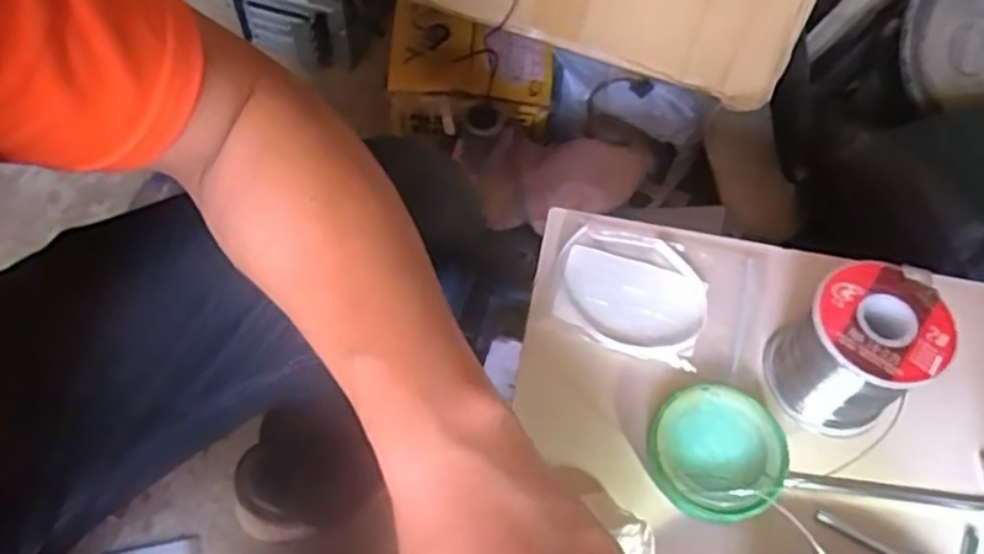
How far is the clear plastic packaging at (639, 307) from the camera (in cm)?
41.9
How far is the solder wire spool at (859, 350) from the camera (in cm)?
37.2
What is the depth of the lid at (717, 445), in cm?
36.7
